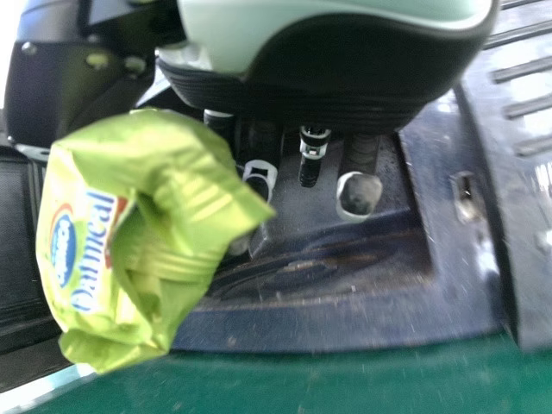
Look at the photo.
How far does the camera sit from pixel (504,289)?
0.141 meters
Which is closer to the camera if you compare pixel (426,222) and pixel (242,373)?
Pixel (426,222)
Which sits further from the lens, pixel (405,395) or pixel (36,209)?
Pixel (36,209)
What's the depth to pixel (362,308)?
0.181 meters
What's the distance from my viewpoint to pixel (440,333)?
0.164 meters
